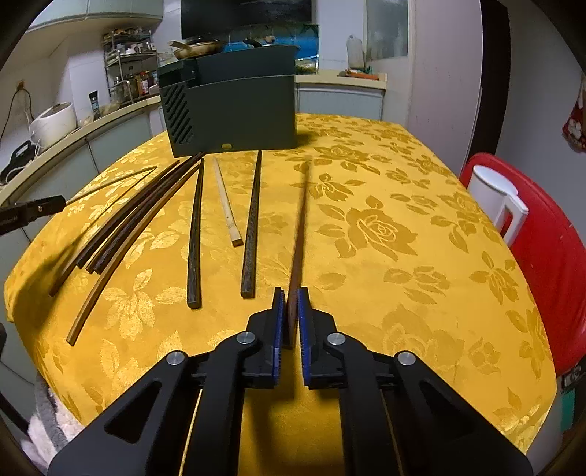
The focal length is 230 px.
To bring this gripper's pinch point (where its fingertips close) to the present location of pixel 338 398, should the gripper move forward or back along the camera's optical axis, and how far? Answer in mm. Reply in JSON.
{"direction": "back", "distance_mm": 41}

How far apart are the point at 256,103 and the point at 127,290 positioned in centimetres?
27.5

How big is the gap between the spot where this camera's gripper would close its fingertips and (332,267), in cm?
3.8

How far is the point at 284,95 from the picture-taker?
0.853ft

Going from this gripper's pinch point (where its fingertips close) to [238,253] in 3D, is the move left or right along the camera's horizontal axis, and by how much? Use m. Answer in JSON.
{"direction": "left", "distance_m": 0.039}

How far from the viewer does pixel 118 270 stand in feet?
0.482

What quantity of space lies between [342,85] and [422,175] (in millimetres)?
787

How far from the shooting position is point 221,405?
47mm

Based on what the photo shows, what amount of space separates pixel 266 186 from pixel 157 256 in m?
0.130

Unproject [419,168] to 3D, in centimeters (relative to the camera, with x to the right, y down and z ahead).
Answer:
(18.5, -10.3, 27.5)

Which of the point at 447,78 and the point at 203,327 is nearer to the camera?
the point at 203,327

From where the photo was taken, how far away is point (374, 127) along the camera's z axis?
0.440 meters

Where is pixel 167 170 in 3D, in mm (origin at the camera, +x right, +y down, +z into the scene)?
(-179, -101, 281)

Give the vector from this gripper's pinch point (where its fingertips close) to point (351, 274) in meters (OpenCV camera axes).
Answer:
(0.039, -0.014, 0.015)

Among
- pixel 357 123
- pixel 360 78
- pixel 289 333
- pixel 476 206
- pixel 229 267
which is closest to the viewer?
pixel 289 333

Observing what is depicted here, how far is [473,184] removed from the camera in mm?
382

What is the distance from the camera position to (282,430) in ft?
0.251

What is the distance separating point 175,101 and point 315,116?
34.9 centimetres

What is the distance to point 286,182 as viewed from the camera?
0.238 m

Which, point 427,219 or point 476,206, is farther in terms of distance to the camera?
point 476,206

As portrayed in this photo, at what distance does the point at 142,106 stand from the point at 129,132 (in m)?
0.168

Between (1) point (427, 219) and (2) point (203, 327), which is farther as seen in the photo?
(1) point (427, 219)

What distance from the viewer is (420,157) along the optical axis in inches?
12.25

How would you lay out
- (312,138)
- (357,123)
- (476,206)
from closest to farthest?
1. (476,206)
2. (312,138)
3. (357,123)

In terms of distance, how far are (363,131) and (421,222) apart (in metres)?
0.308

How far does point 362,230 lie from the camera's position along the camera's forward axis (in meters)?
0.176

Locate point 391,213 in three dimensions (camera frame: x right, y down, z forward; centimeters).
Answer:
(9.4, -2.5, 19.4)
